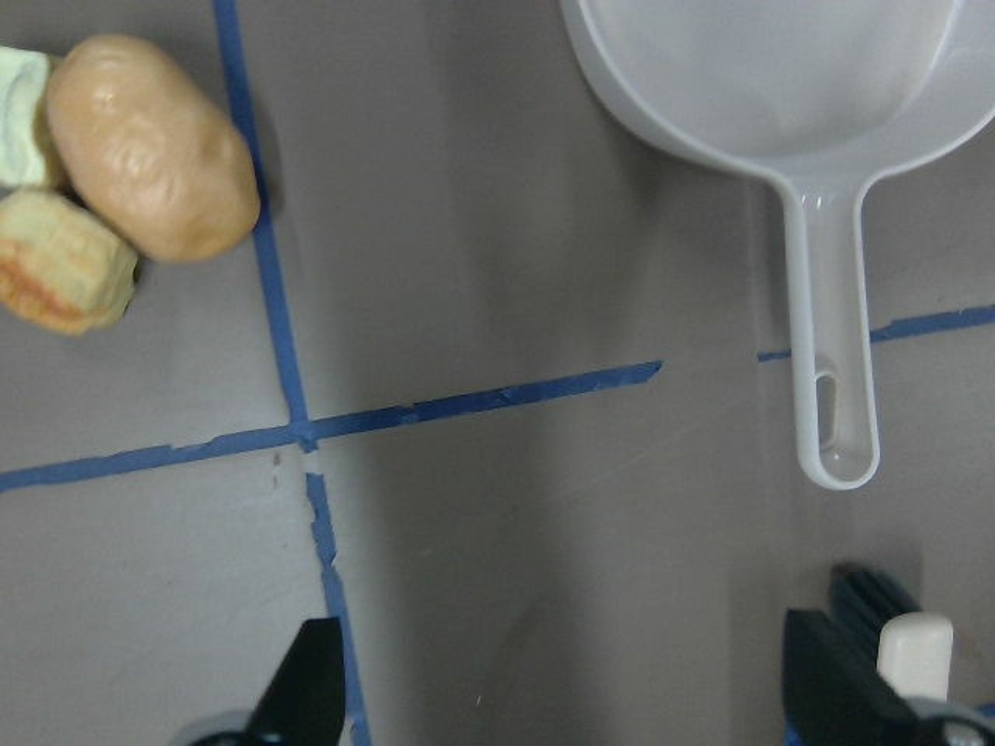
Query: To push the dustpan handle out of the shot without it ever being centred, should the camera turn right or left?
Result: Left.
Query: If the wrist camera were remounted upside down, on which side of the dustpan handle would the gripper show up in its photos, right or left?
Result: Right.
